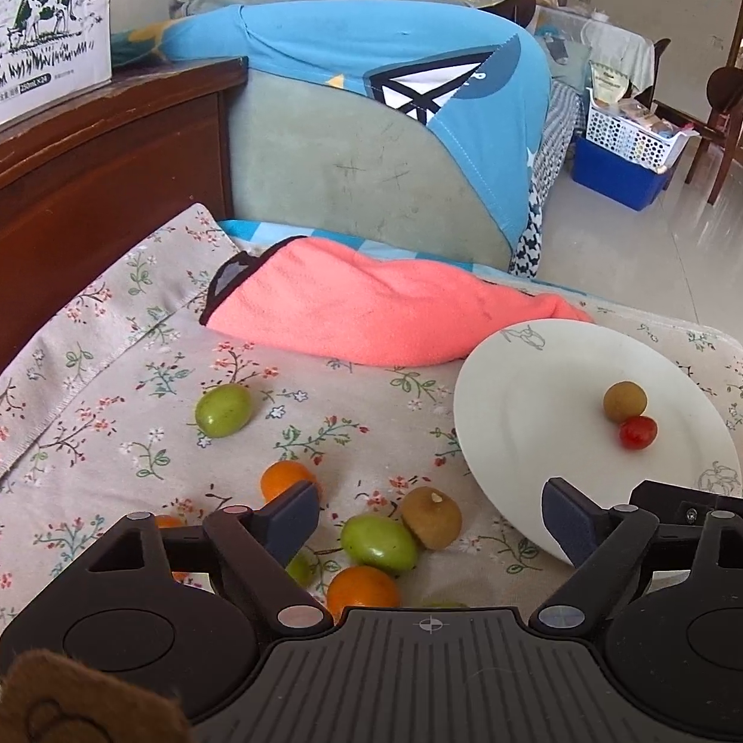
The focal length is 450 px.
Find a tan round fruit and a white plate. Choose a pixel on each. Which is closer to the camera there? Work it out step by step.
Tan round fruit: pixel (430, 512), depth ≈ 20.1 cm
White plate: pixel (529, 390), depth ≈ 29.4 cm
Compare the depths: 20.1 < 29.4
Closer to the camera: tan round fruit
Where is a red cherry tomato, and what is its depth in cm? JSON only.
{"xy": [639, 431], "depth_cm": 26.2}
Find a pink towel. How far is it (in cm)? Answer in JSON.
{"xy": [313, 296], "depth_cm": 30.9}
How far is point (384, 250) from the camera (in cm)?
42.9
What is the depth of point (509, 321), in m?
0.332
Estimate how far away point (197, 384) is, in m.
0.265
